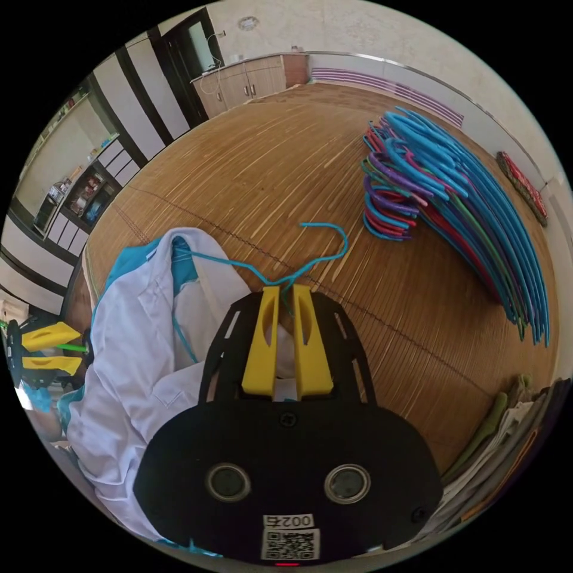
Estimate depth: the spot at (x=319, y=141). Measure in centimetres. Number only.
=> 31.1
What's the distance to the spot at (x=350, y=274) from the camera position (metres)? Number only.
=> 0.199
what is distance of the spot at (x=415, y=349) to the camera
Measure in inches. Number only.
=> 6.4
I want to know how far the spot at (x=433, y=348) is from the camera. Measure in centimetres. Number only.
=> 15.8
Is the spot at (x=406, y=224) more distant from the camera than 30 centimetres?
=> no
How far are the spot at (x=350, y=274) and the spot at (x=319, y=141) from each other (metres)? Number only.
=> 0.359
